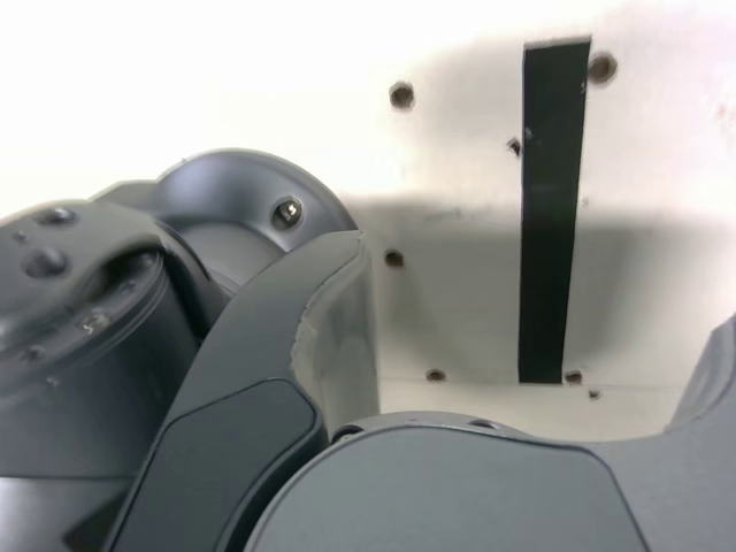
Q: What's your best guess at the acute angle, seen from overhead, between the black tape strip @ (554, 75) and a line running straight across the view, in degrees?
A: 81
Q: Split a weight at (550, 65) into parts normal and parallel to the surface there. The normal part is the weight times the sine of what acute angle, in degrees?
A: 90
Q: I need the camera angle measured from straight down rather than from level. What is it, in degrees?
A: 35
